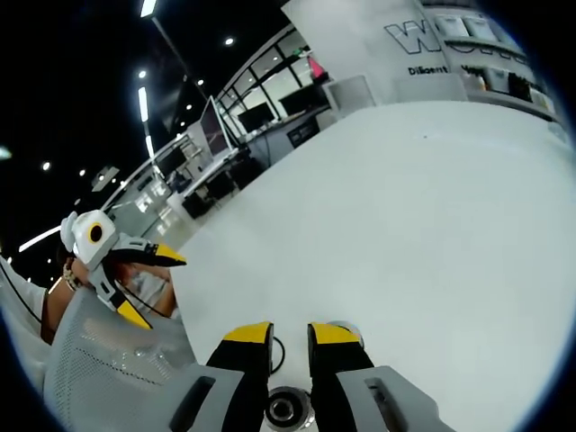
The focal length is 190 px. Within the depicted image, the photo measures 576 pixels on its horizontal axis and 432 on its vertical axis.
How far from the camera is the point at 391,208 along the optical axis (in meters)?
0.227

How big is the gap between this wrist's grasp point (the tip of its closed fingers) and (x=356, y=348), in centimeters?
6.0

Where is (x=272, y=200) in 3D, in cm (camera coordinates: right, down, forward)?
(-4.0, -6.4, 41.9)

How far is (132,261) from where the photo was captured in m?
0.208

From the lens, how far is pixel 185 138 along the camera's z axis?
3.990m

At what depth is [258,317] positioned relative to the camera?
19.9 centimetres

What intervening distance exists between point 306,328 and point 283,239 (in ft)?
0.489

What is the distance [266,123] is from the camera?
234.4 centimetres

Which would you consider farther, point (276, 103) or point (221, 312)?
point (276, 103)

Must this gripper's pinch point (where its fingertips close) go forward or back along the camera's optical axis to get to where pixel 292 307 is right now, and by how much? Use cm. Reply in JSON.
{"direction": "forward", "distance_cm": 6.5}

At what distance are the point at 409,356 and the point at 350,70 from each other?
7.585ft

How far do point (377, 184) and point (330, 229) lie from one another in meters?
0.118

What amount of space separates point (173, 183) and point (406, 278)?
397.8cm

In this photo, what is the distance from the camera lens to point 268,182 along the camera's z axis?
1.750ft

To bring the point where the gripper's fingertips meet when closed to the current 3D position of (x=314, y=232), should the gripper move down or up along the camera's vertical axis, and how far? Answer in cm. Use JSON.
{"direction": "up", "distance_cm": 5.7}

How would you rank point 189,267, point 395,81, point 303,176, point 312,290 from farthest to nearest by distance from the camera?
point 395,81 > point 303,176 > point 189,267 > point 312,290

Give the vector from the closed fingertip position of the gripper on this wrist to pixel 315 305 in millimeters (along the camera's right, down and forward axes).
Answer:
(21, 15, 54)

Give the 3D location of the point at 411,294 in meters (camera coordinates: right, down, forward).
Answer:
(0.107, 0.058, 0.137)

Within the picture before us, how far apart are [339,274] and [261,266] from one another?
117 millimetres

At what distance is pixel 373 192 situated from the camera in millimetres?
272

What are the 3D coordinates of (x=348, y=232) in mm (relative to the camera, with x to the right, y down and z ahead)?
(74, 5, 235)

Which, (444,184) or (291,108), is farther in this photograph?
(291,108)

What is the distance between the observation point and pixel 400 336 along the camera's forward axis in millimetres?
116

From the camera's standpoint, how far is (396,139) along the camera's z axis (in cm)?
38.4

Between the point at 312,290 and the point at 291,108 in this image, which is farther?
the point at 291,108

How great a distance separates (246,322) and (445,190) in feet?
1.026

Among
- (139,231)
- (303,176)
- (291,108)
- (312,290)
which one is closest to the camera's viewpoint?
(312,290)
